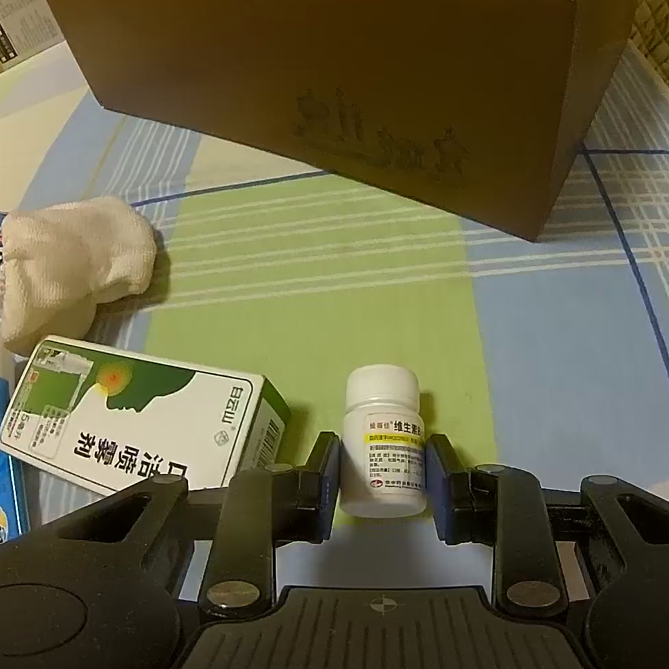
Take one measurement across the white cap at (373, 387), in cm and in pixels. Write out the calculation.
Actual size ≈ 2.1 cm
Edge pixels: (347, 386), (419, 389)
Size in pixels = √((419 − 347)² + (389 − 386)²) = 72 px
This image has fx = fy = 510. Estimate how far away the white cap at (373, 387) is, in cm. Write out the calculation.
Distance = focal length × actual size ÷ size in pixels = 510 × 2.1 ÷ 72 = 14.9 cm
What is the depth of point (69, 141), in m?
0.318
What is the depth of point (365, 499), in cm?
12.9
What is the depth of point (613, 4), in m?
0.179
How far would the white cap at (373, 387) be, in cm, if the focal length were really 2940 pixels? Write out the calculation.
Distance = focal length × actual size ÷ size in pixels = 2940 × 2.1 ÷ 72 = 85.8 cm
